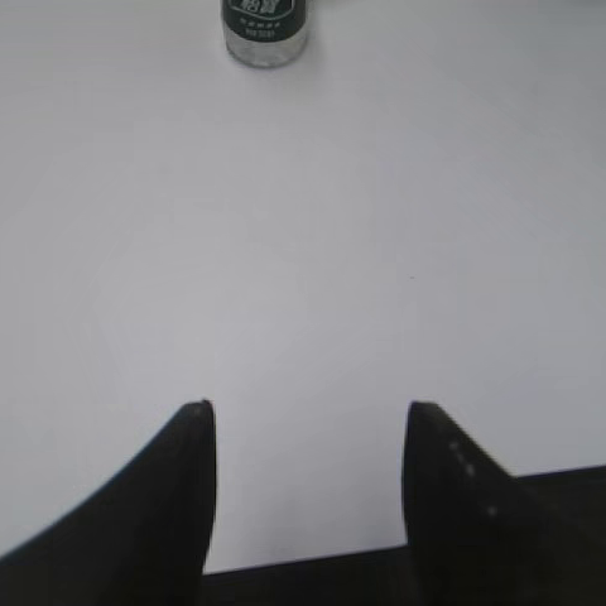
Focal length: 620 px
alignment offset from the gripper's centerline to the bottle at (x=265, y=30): 2.4cm left, 7.9cm up.
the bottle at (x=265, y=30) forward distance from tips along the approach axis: 33.3cm.
